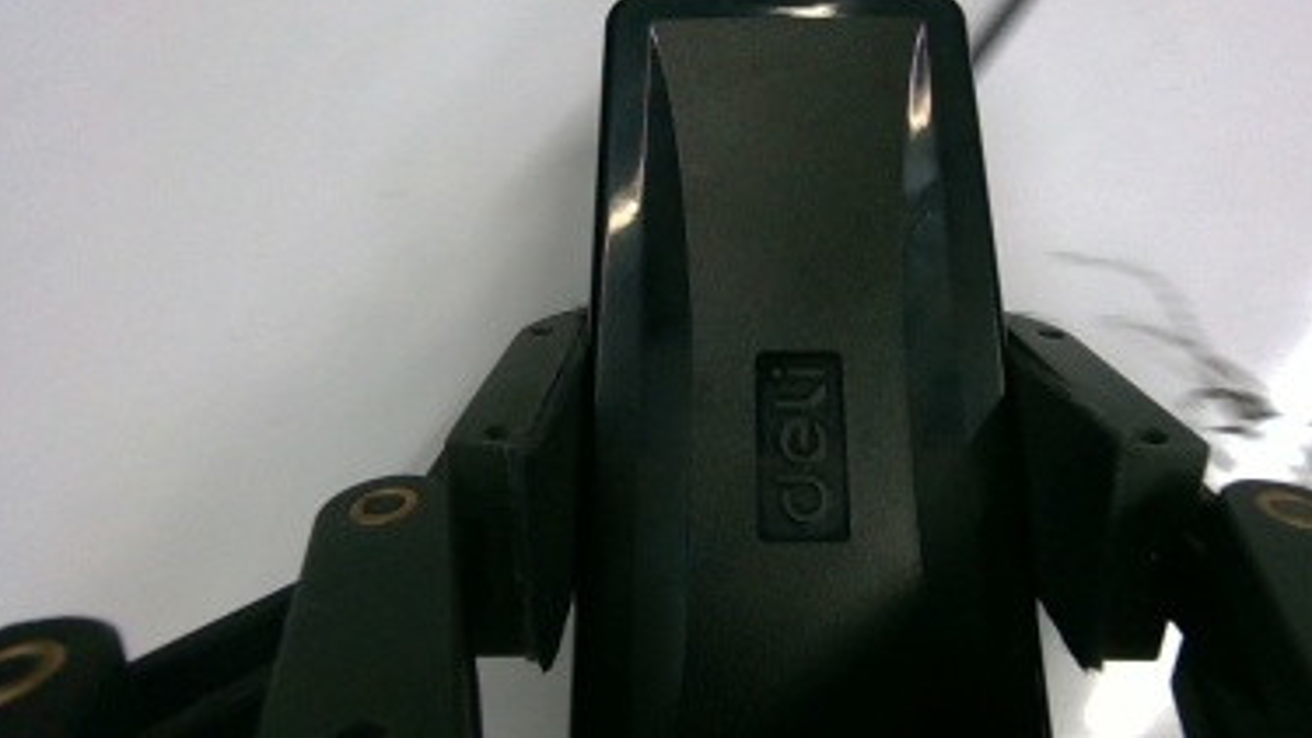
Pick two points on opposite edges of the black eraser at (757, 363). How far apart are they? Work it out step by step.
Physical size ≈ 4.3 cm
Endpoints: (596, 363), (998, 363)
Apparent size = 998 - 596 = 402 px
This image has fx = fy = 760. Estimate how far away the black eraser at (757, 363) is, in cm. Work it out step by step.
Distance = focal length · physical size / apparent size = 760 · 4.3 / 402 = 8.1 cm
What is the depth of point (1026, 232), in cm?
12.5
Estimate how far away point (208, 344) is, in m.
0.135
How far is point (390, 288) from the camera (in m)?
0.135
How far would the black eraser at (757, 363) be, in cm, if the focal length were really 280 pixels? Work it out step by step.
Distance = focal length · physical size / apparent size = 280 · 4.3 / 402 = 3.0 cm
